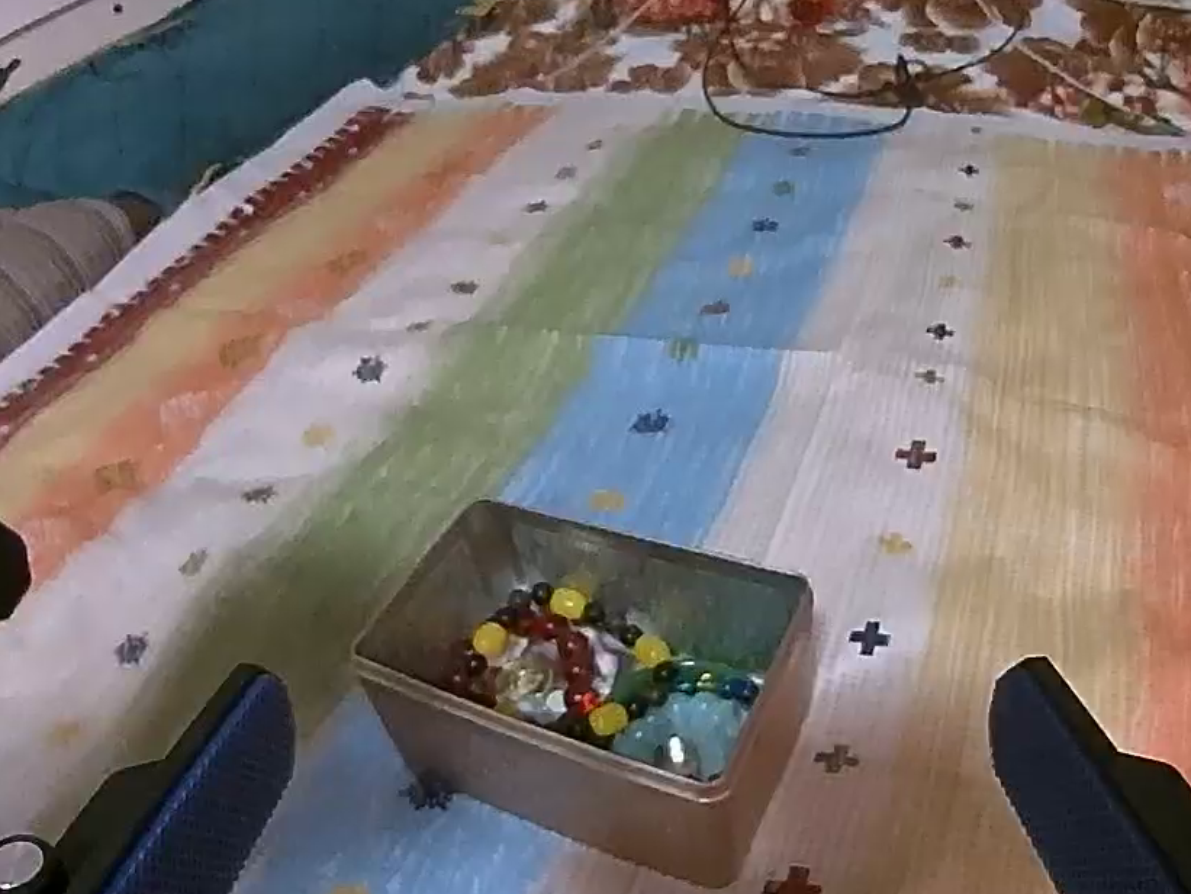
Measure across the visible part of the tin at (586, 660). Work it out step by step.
True size ≈ 11.4 cm
Edges: (538, 826), (624, 533)
Size in pixels = √((624 - 538)² + (826 - 533)²) = 305 px
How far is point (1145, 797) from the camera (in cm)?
7.8
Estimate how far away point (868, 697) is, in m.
0.33
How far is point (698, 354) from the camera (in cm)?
52.4
